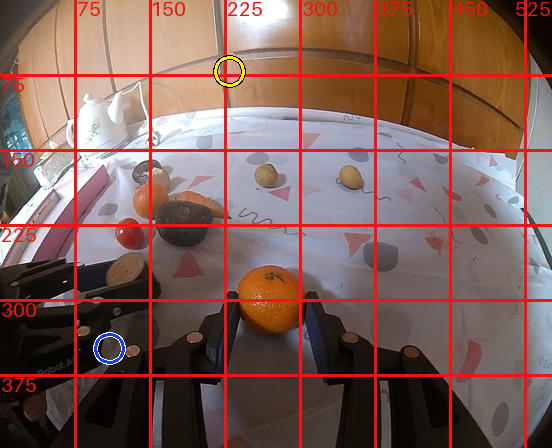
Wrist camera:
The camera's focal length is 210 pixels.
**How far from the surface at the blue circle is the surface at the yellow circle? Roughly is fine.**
~50cm

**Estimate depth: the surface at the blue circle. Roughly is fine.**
~10cm

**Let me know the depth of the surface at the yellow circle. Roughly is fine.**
~35cm

